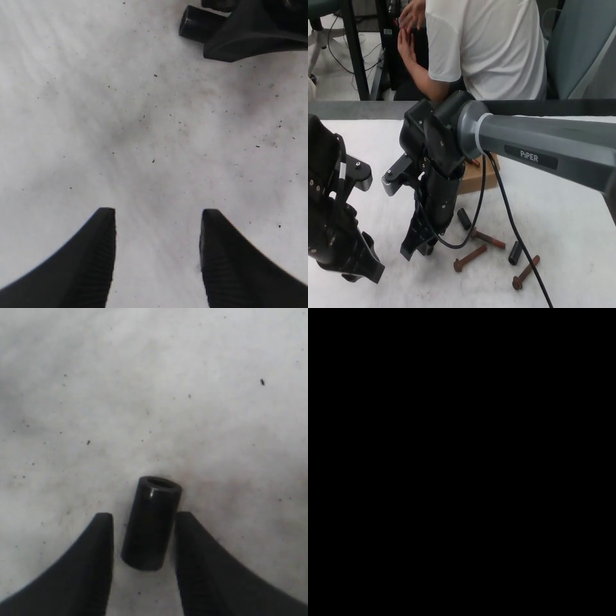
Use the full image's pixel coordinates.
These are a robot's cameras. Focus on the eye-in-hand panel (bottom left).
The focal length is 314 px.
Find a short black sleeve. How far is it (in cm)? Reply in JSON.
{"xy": [150, 523], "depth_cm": 12.0}
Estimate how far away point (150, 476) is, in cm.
13.2
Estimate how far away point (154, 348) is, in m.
0.13
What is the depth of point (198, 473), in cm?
13.1
